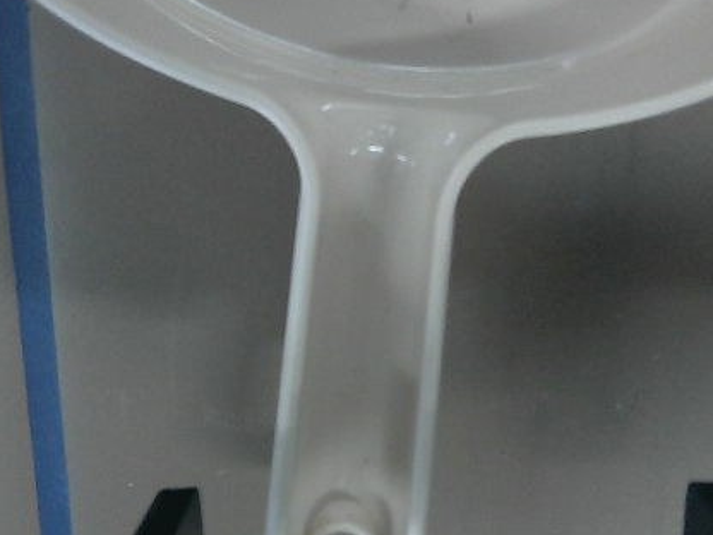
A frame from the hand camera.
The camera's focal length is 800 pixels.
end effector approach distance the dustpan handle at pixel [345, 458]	0.3 in
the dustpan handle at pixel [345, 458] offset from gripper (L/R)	0.8 in to the left
